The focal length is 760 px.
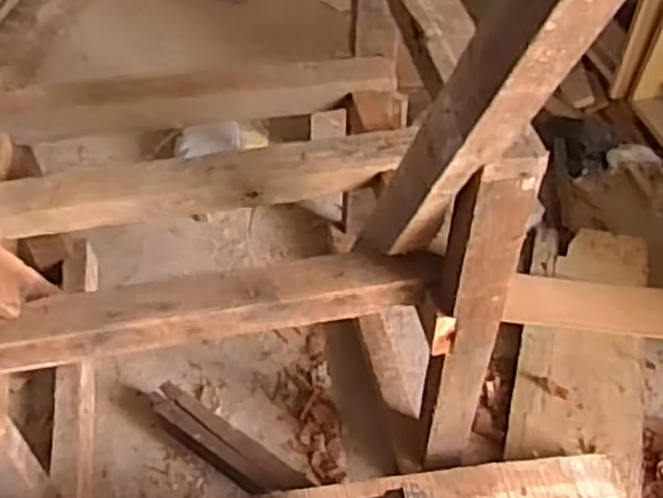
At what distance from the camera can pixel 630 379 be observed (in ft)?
3.646

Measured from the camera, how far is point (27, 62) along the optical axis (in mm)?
1685

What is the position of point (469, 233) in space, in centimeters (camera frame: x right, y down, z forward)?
(12.5, -1.1, 69.2)

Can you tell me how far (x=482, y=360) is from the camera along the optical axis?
84.1 cm

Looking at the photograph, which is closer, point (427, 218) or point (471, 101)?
point (471, 101)

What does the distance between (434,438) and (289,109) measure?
0.463 metres

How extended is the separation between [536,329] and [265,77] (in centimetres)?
55.5

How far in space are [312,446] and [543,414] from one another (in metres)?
0.337

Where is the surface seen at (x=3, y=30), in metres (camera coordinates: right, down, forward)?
(-0.687, -0.446, 1.729)

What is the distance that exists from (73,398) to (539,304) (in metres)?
0.709

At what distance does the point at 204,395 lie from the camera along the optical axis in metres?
1.121

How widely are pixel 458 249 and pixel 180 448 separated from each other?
0.558 meters

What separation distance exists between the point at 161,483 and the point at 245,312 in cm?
37.8

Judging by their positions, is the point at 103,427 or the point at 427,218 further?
the point at 103,427

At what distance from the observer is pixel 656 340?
46.71 inches

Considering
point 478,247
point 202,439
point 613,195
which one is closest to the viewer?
point 478,247

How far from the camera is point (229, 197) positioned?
927 mm

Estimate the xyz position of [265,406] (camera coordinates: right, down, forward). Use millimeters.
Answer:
(-97, 236, 1117)

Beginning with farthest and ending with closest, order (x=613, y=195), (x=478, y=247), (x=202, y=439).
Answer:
(x=613, y=195), (x=202, y=439), (x=478, y=247)

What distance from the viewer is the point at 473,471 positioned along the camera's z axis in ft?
3.021

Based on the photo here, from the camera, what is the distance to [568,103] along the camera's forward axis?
1605 mm

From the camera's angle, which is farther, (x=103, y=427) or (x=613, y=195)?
(x=613, y=195)

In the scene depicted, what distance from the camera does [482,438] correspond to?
3.498 ft
